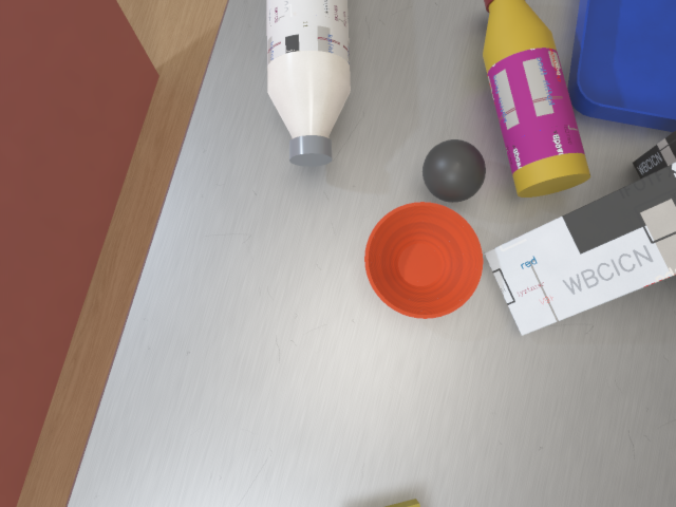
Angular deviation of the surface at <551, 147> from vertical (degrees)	82
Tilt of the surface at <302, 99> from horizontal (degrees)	29
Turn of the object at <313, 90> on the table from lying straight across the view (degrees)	88
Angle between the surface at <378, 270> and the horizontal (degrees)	45
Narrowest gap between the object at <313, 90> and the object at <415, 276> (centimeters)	5.4
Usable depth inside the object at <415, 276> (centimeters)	2.2
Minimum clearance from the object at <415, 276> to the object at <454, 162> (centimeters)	0.5
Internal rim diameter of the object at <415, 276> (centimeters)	7.7
